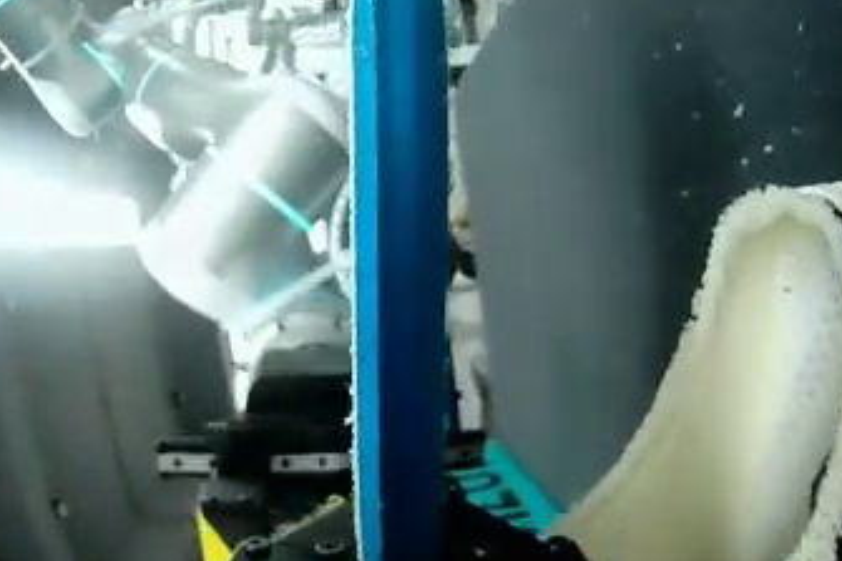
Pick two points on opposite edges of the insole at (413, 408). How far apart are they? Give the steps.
Real span ≈ 1.4 cm
Opposite edges: (355, 409), (450, 408)
Span in pixels = sqrt((450 - 355)^2 + (409 - 408)^2) = 95 px
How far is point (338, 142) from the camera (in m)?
0.336
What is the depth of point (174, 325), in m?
4.728
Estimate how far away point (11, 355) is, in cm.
249.4
